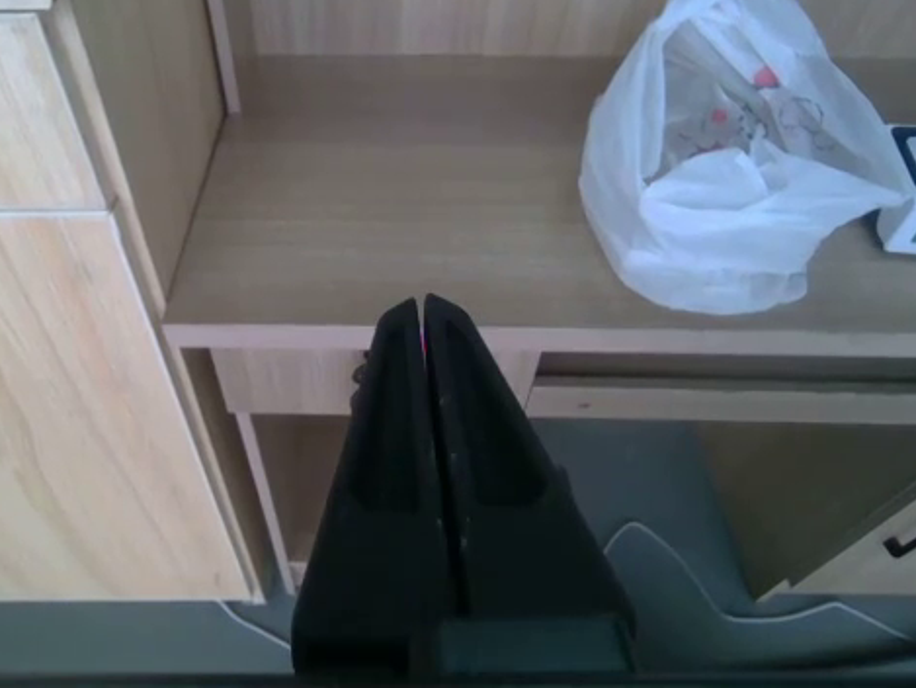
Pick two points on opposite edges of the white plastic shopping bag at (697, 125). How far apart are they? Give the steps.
Physical span ~ 23.6 cm
Endpoints: (636, 42), (808, 275)
Apparent span = sqrt((808 - 636)**2 + (275 - 42)**2) = 290 px
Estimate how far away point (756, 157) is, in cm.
48.6
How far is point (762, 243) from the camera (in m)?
0.473
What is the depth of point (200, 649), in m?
0.953
